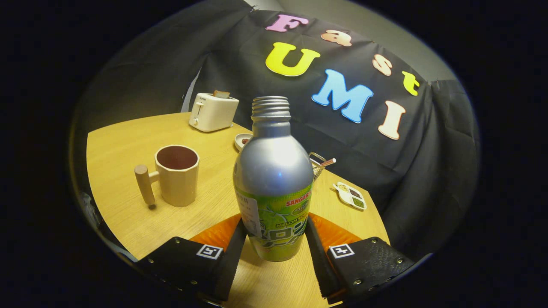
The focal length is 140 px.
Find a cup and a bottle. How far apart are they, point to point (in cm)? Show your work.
Cup: pixel (176, 174), depth ≈ 17.0 cm
Bottle: pixel (274, 180), depth ≈ 8.2 cm
Difference across the image ≈ 15.0 cm
Depth difference = 17.0 - 8.2 = 8.8 cm
Distance = √(difference across the image² + depth difference²) = √(15.0² + 8.8²) = 17.4 cm
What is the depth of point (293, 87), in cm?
71.0
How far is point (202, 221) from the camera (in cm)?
20.9
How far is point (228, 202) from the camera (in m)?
0.282
